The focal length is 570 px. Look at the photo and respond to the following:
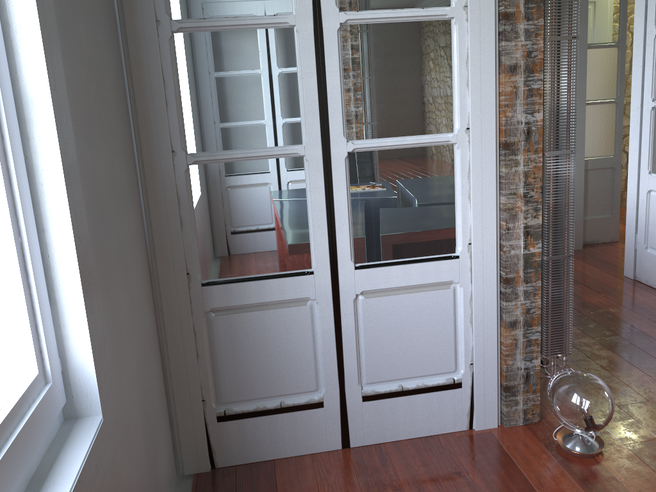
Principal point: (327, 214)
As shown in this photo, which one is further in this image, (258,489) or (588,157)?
(588,157)

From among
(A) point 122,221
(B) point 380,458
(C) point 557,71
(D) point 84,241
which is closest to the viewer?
(D) point 84,241

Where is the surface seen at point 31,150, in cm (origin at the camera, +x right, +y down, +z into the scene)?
(-59, -13, 113)

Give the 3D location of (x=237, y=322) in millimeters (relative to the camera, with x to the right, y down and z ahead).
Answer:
(-326, 392, 2053)

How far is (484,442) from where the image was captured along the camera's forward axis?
218 centimetres

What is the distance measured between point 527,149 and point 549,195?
0.19m

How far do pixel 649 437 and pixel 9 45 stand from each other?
2413mm

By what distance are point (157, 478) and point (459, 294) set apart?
122 centimetres

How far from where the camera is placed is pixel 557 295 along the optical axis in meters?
2.16

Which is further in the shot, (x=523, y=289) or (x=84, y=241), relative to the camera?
(x=523, y=289)

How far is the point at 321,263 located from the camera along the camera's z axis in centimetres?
205

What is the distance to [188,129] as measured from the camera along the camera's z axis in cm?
190

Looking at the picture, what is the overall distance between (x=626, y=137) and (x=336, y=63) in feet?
16.5

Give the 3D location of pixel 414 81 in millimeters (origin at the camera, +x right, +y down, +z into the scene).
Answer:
(304, -464, 1986)

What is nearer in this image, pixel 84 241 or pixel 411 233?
pixel 84 241

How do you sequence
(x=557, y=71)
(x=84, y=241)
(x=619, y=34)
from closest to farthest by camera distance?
(x=84, y=241) → (x=557, y=71) → (x=619, y=34)

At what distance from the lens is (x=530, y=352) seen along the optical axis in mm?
2217

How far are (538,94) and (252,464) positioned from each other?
5.66ft

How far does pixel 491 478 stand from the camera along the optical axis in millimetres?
1979

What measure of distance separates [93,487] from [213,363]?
37.6 inches

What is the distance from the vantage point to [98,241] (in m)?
1.35

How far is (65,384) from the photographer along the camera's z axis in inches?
48.3

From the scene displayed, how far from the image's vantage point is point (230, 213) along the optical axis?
1.98 metres
